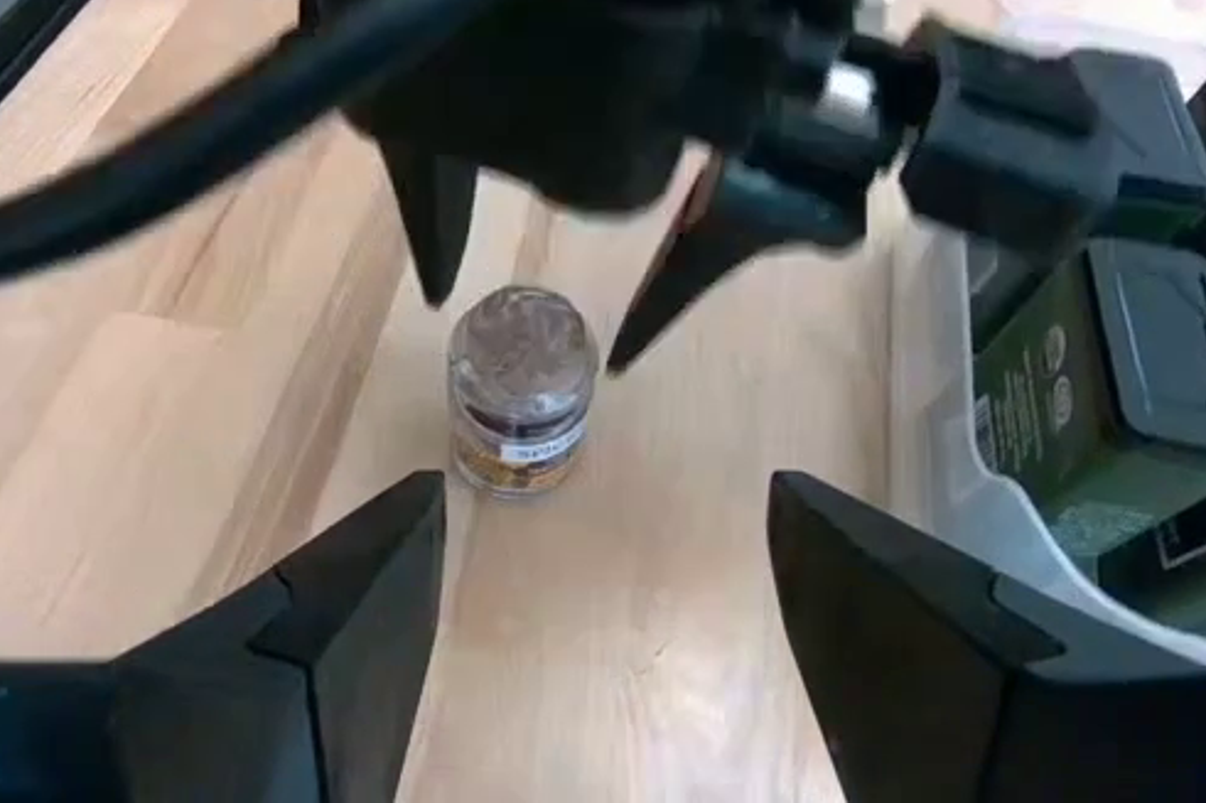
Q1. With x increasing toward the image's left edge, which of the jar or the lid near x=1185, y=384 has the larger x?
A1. The jar.

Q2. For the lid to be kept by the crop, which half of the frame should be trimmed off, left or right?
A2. Left.

